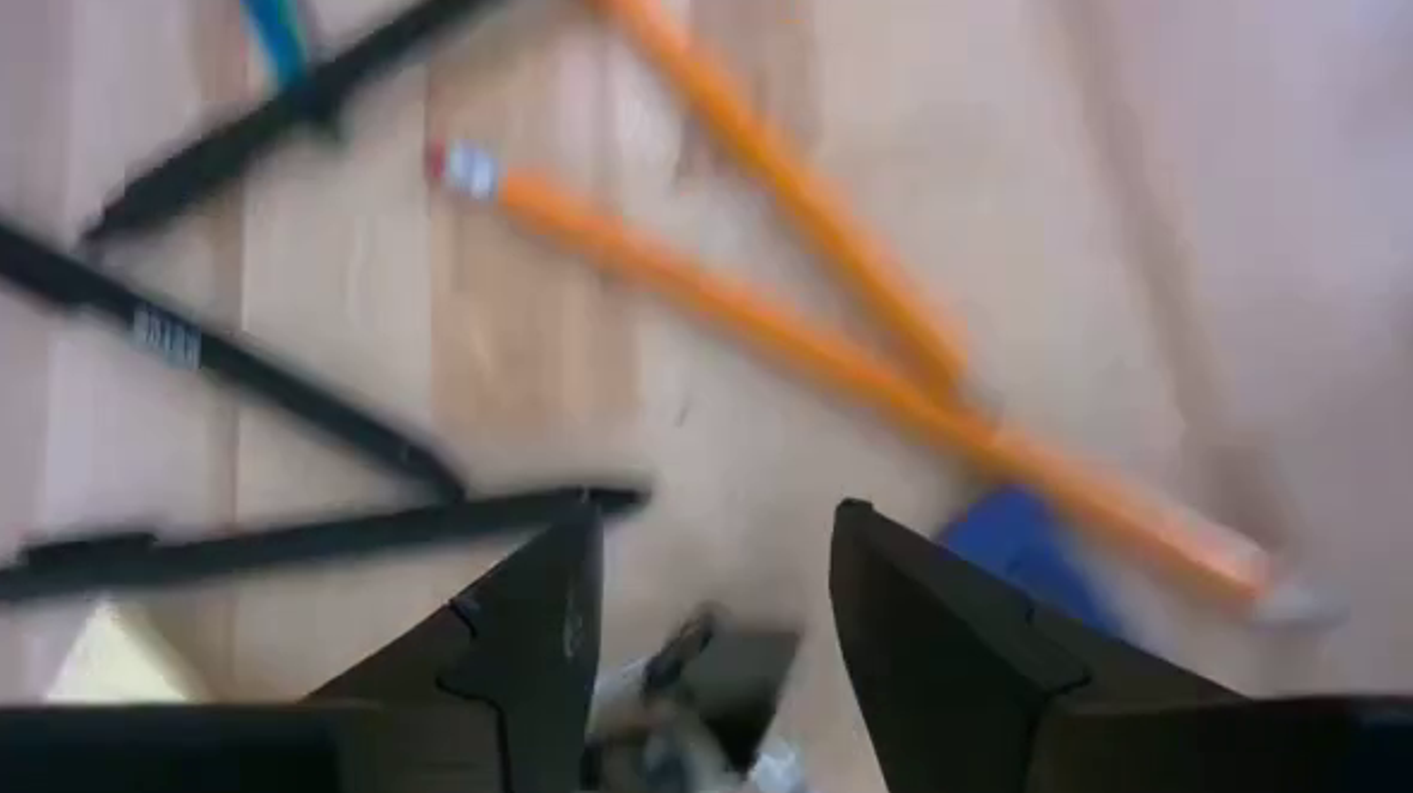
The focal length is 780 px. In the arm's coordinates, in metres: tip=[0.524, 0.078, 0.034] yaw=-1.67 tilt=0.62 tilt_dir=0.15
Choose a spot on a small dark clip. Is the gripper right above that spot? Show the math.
Small dark clip: pixel (690, 703)
Where the gripper would land: (751, 564)
Error right in the image ≈ -0.012 m
Error up in the image ≈ -0.025 m
Image right, in the arm's axes = (cos(yaw), sin(yaw)) = (cos(-1.67), sin(-1.67)) = (-0.099, -0.995)
Image up, in the arm's axes = (-sin(yaw), cos(yaw)) = (0.995, -0.099)
Move = error right × image right + error up × image up = -0.012 × (-0.099, -0.995) + (-0.025) × (0.995, -0.099) = (-0.024, 0.014) m
Goal = tip + move = (0.524, 0.078) + (-0.024, 0.014) = (0.500, 0.092) m
Length of the move = √((-0.024)² + 0.014²) = 0.028 m
Lined up (within 0.02 m)? 0.028 ≥ 0.02, so no
